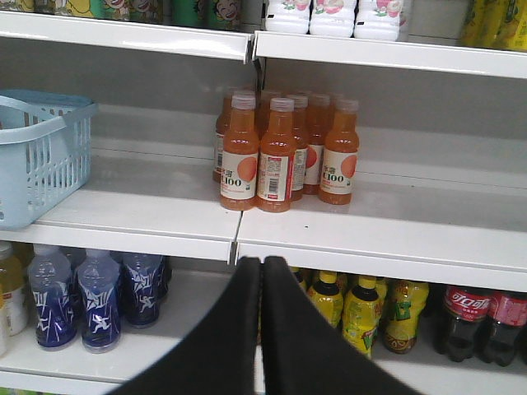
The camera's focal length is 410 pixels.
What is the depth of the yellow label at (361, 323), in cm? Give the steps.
Actual size ~ 5.8 cm
Endpoints: (343, 319), (375, 327)
Size in the image = sqrt((375 - 343)**2 + (327 - 319)**2) = 33 px
Distance from the camera = focal length * actual size / size in the image = 410 * 5.8 / 33 = 72.1 cm
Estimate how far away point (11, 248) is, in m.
0.78
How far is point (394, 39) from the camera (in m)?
0.59
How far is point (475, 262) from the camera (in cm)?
61.8
